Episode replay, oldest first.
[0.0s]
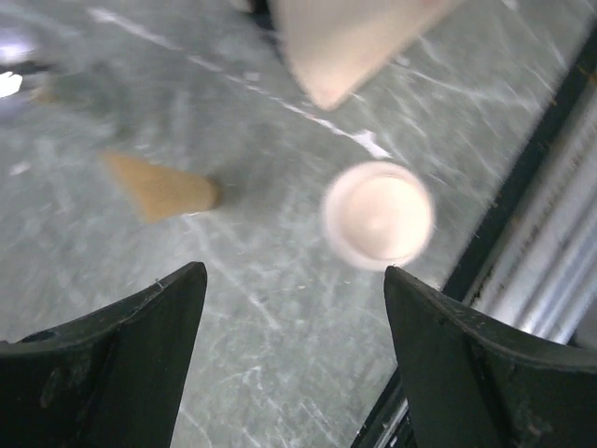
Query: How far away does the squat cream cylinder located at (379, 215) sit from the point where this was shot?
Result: Approx. 19.2 centimeters.
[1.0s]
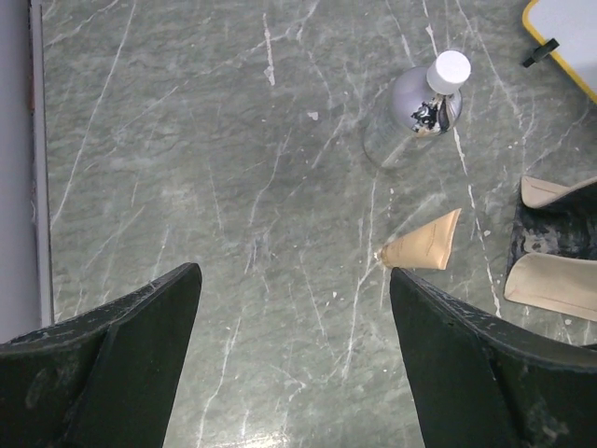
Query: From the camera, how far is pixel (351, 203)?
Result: Approx. 44.3 centimeters.
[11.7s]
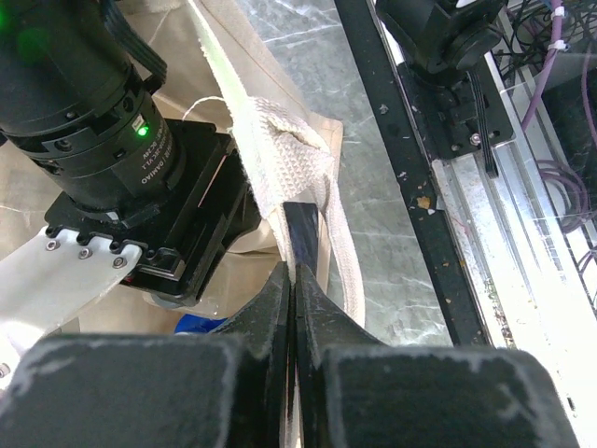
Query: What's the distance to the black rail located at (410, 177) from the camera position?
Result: Approx. 39.4 centimeters.
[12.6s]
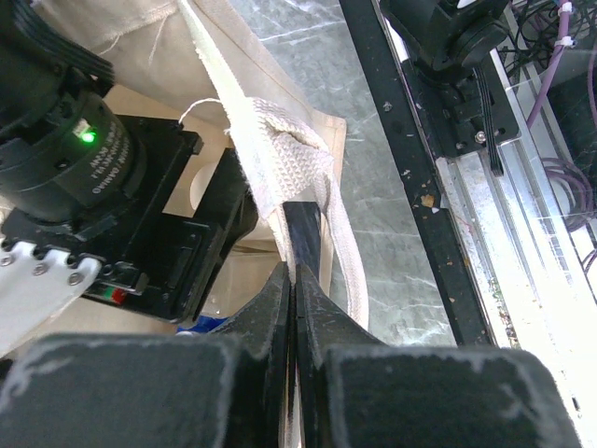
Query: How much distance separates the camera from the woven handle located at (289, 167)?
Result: Approx. 14.4 centimeters.
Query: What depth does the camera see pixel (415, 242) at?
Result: Approx. 37.4 centimeters.
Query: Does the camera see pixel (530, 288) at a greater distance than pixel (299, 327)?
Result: Yes.
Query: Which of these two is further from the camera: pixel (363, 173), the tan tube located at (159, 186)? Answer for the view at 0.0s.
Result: The tan tube located at (159, 186).
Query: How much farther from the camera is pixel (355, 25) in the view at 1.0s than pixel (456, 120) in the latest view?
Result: 12.5 centimeters.
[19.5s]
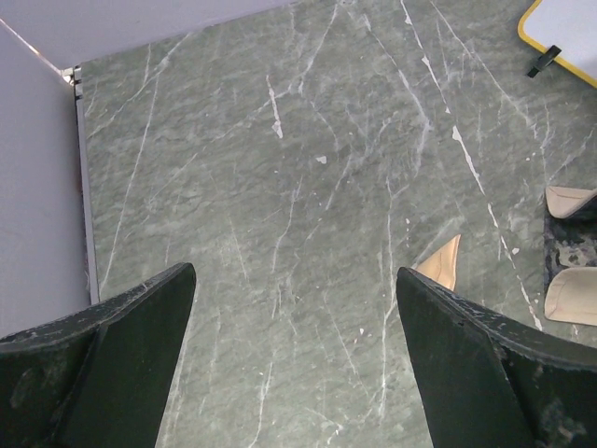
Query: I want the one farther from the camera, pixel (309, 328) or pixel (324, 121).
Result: Pixel (324, 121).
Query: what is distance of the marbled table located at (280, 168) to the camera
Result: Approx. 48.7 centimeters.
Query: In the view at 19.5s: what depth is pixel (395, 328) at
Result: Approx. 41.9 centimeters.
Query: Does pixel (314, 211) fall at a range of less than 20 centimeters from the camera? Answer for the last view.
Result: No.
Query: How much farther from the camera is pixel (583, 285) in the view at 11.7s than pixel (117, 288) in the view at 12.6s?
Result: 16.8 centimeters.
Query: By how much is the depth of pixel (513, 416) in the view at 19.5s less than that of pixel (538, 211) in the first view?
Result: 26.8 centimeters.
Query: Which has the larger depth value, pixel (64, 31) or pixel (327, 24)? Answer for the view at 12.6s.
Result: Pixel (327, 24).
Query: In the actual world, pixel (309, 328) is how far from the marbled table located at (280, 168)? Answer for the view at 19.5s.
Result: Approx. 20.8 centimeters.
